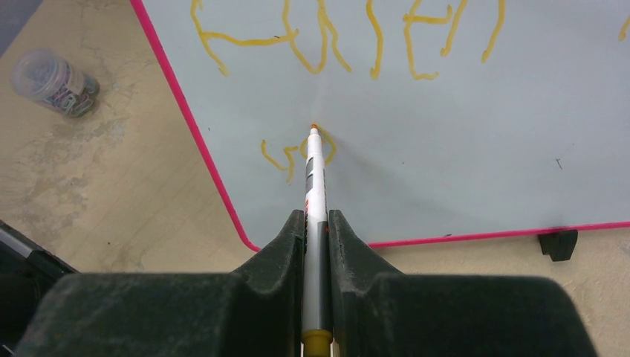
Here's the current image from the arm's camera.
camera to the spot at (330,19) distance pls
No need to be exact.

I'd say 17 cm.

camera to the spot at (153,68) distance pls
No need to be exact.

I'd say 39 cm.

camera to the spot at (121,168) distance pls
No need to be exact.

I'd say 36 cm.

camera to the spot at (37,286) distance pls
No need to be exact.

I'd say 32 cm.

